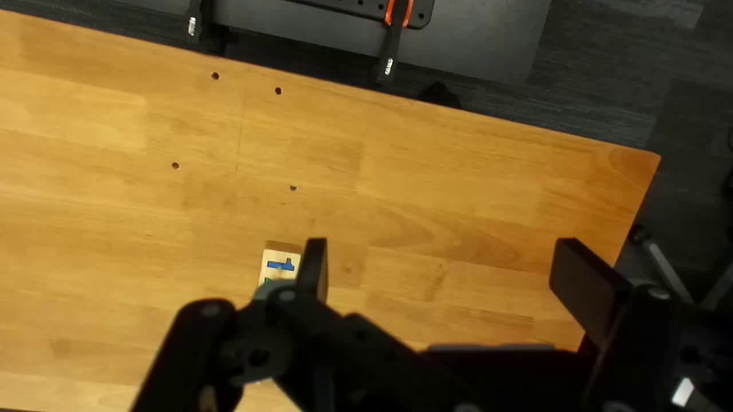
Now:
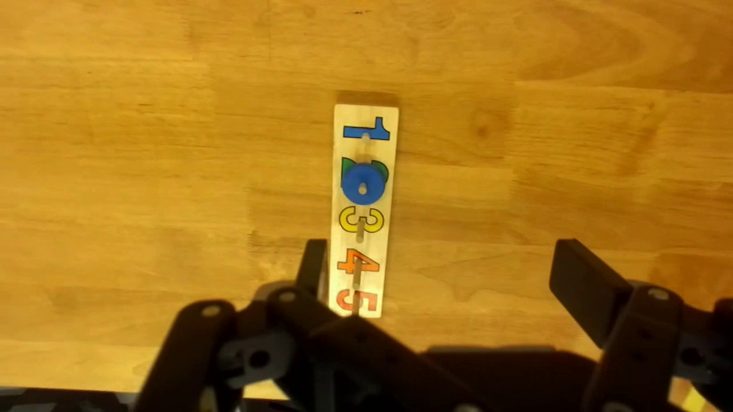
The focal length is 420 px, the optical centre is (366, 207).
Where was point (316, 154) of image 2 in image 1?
[250, 272]
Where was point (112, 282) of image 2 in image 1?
[100, 338]
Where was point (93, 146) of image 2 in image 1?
[109, 254]
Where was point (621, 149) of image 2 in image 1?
[425, 287]
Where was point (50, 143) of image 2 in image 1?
[81, 250]
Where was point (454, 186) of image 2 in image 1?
[332, 298]
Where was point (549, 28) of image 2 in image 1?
[385, 222]
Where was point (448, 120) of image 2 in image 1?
[330, 262]
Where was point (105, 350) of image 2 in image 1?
[83, 385]
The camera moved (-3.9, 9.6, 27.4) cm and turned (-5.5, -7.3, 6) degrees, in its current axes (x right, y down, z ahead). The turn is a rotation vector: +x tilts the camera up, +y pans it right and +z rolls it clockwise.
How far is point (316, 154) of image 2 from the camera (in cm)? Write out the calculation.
Match in image 1: (250, 272)
Lens distortion: small
Corrected for the turn = (250, 272) rotated by (5.5, 7.3, -6) degrees = (312, 239)
Shift in y = 239 − 154 = 85 px
Pixels from centre = 239 − 207 = 32 px
Depth = (focal length × move down − pixels from centre × move ahead) / shift = (420 × 9.6 − 32 × 27.4) / 85 = (4032 − 876.8) / 85 = 3155.2 / 85 = 37.1 cm
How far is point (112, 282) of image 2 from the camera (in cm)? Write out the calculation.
Match in image 1: (100, 338)
Lens distortion: small
Corrected for the turn = (100, 338) rotated by (5.5, 7.3, -6) degrees = (187, 310)
Shift in x = 187 − 112 = 75 px
Pixels from centre = 187 − 366 = -179 px
Depth = (focal length × move right − pixels from centre × move ahead) / shift = (420 × (-3.9) − (-179) × 27.4) / 75 = (-1638 − (-4904.6)) / 75 = 3266.6 / 75 = 43.6 cm
